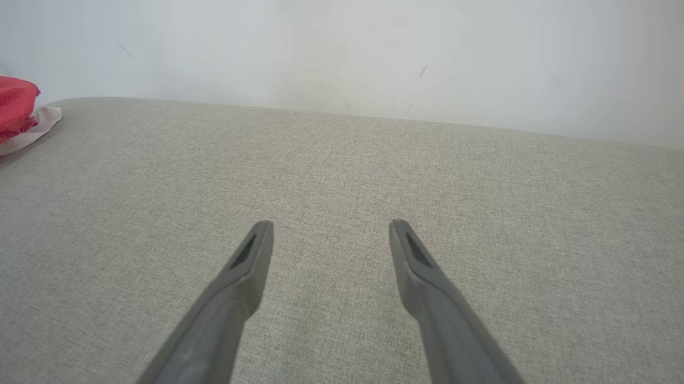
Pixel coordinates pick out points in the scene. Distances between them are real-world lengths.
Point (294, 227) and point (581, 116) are 43 cm apart.
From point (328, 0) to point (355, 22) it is 5 cm.
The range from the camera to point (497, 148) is 27 cm.
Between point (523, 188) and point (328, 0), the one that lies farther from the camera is point (328, 0).
